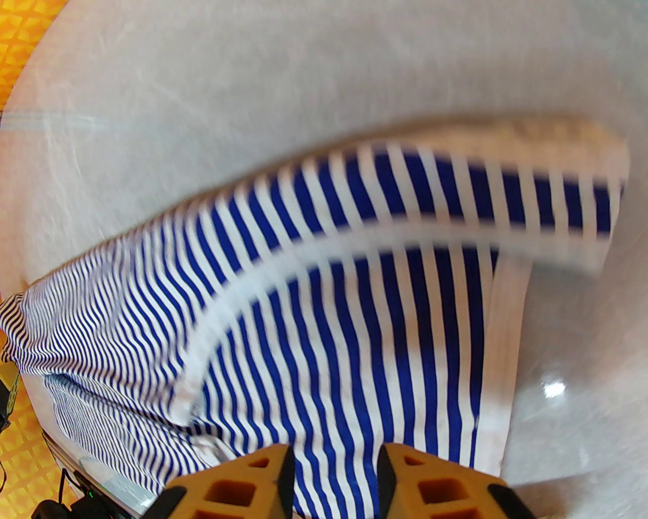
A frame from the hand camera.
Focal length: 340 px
Distance from the end of the fingers to the striped garment seen at <314, 303>, please. Report lengths in centimetres. Just the number.
5.3
